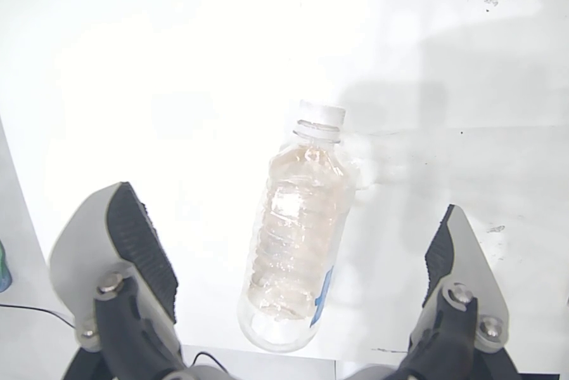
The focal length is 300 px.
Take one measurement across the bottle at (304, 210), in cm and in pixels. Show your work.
Real size ~ 18.3 cm
Opposite edges: (273, 350), (328, 106)
Size in the image = sqrt((328 - 273)**2 + (350 - 106)**2) = 250 px
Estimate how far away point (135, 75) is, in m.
0.237
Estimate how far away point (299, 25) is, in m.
0.208
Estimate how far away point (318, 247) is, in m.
0.203
